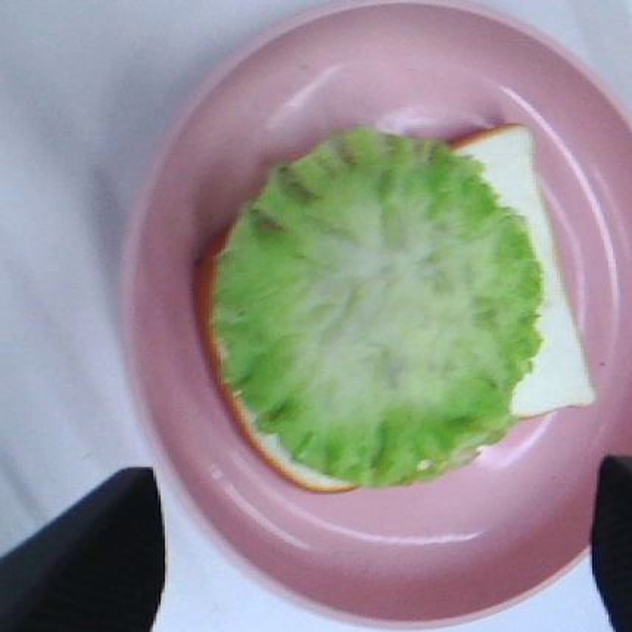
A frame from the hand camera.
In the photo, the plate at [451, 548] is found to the right of the gripper.
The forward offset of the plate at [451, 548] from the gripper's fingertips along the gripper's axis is 12.5 cm.
